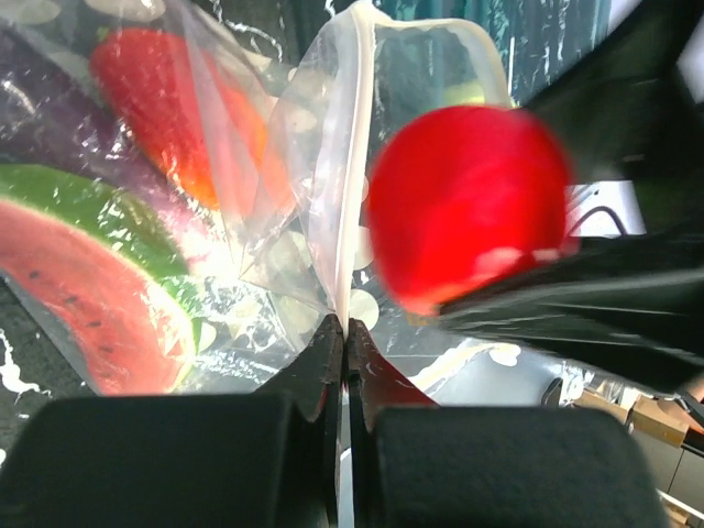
**Question:** Measure point (105, 37) to point (174, 147), straight line. Use inches. Roughly is fine. Don't use digits.
**Answer:** Two inches.

**Question:** Measure point (532, 62) to point (657, 39), straight line. Use inches. Roughly is fine. Don't use digits.
**Answer:** Fifteen inches.

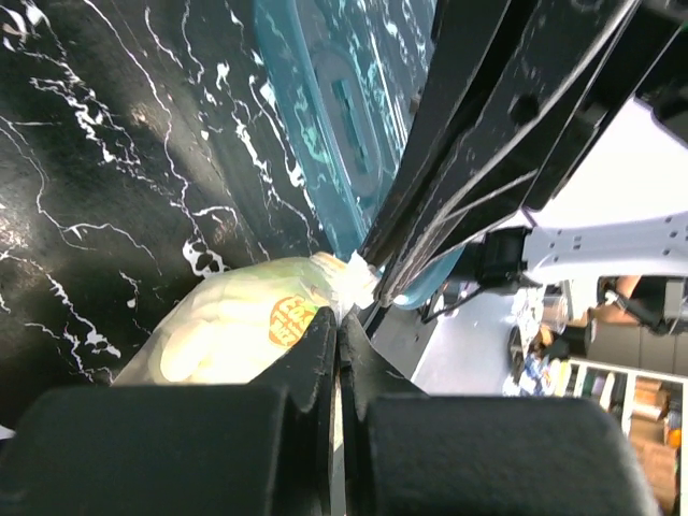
**Question:** Measure point (106, 154) to point (26, 391), straight line. Use inches. Roughly is fine. Don't use digits.
**Answer:** Six inches.

**Question:** Measure point (280, 140) to point (51, 269), straight line. Use inches. Roughly is fine. Don't use digits.
**Answer:** Eight inches.

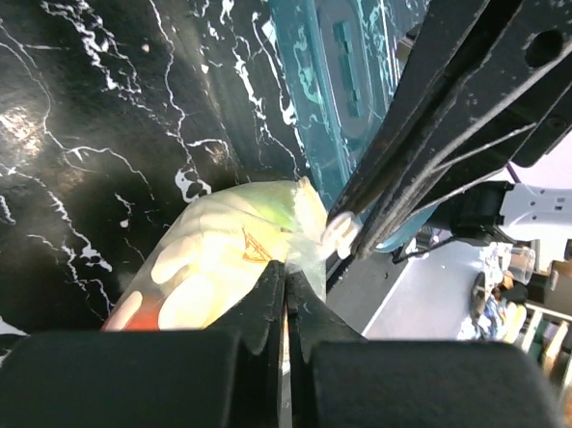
**Question:** Measure point (461, 45) to point (239, 29), straight line. Use inches. Roughly is fine. Don't use digits.
**Answer:** Ten inches.

**Question:** Measure point (121, 60) to point (534, 215), straight line. Use inches. Roughly is fine. Don't use digits.
**Answer:** Nineteen inches.

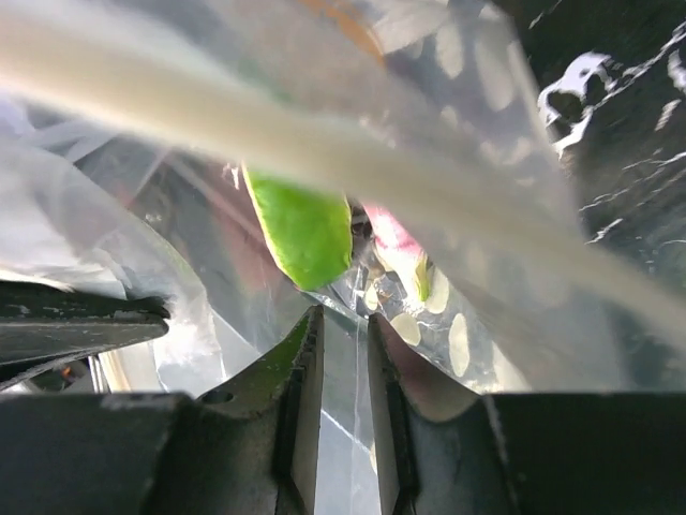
**Question:** Measure point (338, 469) to point (639, 315), straight line. Use inches. Roughly is fine. Don't use digits.
**Answer:** Fifteen inches.

**Question:** Measure point (506, 262) to point (452, 105), straight line. Use inches. Roughly is fine. Don't use digits.
**Answer:** Three inches.

